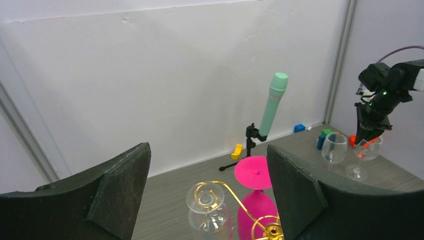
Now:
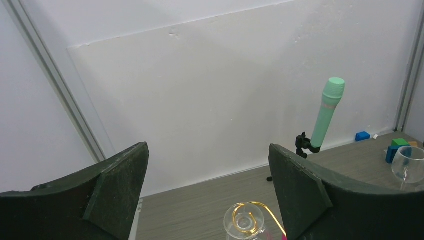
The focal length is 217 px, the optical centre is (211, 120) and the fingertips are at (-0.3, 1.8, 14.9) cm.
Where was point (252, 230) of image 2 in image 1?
[213, 205]
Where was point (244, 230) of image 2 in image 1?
[206, 205]
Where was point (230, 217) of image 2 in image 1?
[192, 196]
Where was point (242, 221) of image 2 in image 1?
[204, 199]
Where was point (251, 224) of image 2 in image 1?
[212, 200]
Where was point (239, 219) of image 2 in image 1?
[201, 196]
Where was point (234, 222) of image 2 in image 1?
[196, 200]
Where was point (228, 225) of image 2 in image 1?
[191, 203]
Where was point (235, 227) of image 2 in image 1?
[198, 204]
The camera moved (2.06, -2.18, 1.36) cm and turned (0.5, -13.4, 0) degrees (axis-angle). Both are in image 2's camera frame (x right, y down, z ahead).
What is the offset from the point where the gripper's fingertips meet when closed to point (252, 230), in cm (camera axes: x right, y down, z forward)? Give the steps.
Same point in image 1: (213, 205)
Lens distortion: small
Corrected for the turn = (213, 205) rotated by (-0.5, 13.4, 0) degrees = (265, 210)
Disparity in y = 210 - 230 = -20 px
Pixels from centre = 210 - 120 = 90 px
Depth = (focal length × move down - pixels from centre × move ahead) / disparity = (217 × (-2.18) - 90 × 1.36) / (-20) = (-473.06 - 122.4) / (-20) = -595.46 / (-20) = 29.8 cm
Right of the camera ≈ 5.7 cm
Down from the camera ≈ 15.3 cm
From the fingertips = (right, down, depth) - fingertips = (5.7, 15.3, 29.8) - (-0.3, 1.8, 14.9) = (6.0, 13.5, 14.9) cm
Would the fingertips close on that exact spot? no
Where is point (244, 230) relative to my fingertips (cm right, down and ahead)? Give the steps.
Same point in image 1: (206, 205)
Lens distortion: small
Corrected for the turn = (206, 205) rotated by (-0.5, 13.4, 0) degrees = (258, 209)
Disparity in y = 209 - 230 = -21 px
Pixels from centre = 209 - 120 = 89 px
Depth = (focal length × move down - pixels from centre × move ahead) / disparity = (217 × (-2.18) - 89 × 1.36) / (-21) = (-473.06 - 121.04) / (-21) = -594.1 / (-21) = 28.3 cm
Right of the camera = (x - centre x) × depth / focal length = (244 - 211) × 28.3 / 217 = 4.3 cm
Down from the camera = (y - centre y) × depth / focal length = (230 - 120) × 28.3 / 217 = 14.3 cm
From the fingertips = (right, down, depth) - fingertips = (4.3, 14.3, 28.3) - (-0.3, 1.8, 14.9) = (4.6, 12.5, 13.4) cm
Would the fingertips close on that exact spot? no
